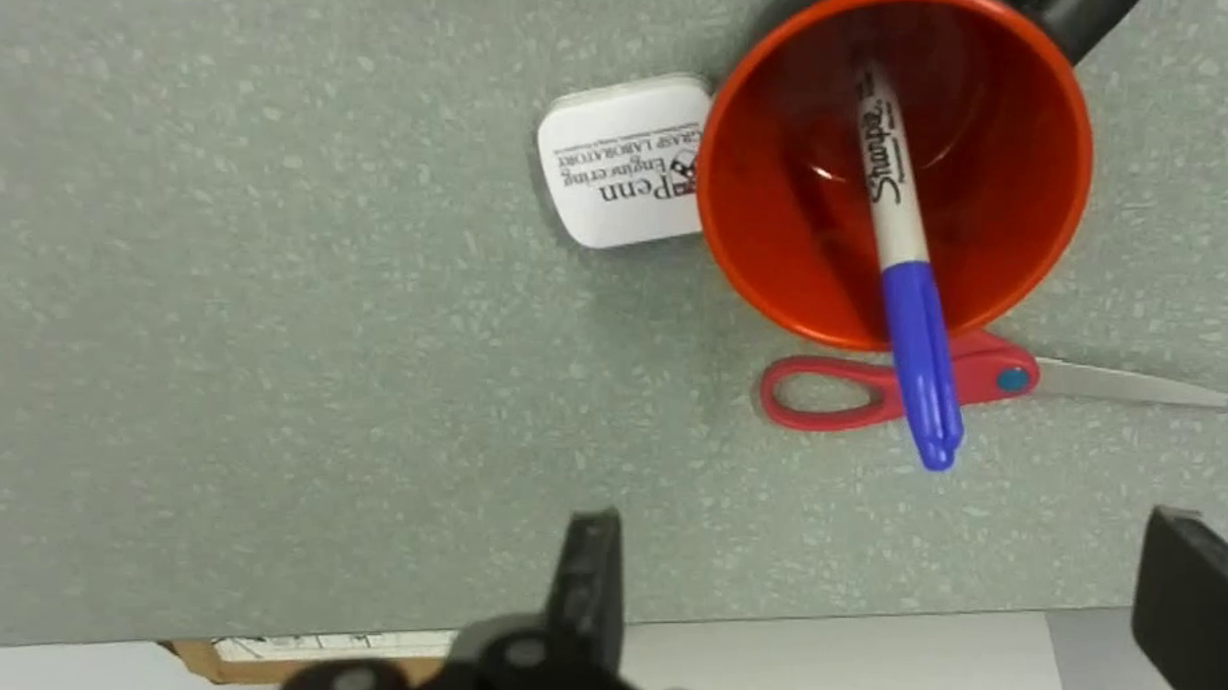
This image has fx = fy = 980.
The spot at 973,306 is 84 millimeters above the table.
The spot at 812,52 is 19 millimeters above the table.
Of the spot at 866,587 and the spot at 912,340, the spot at 912,340 is higher.
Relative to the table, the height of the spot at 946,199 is 36 millimeters.
